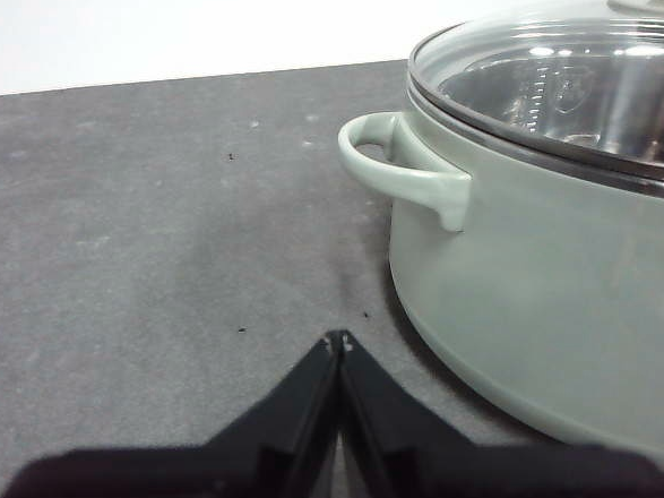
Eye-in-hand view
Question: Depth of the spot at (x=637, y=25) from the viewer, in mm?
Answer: 310 millimeters

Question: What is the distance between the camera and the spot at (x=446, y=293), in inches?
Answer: 8.7 inches

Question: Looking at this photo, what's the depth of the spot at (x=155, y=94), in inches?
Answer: 25.9 inches

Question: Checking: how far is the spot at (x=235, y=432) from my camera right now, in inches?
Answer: 3.3 inches

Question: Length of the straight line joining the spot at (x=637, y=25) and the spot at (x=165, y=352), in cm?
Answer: 33.9 centimeters

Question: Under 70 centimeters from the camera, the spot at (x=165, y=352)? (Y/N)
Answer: Y

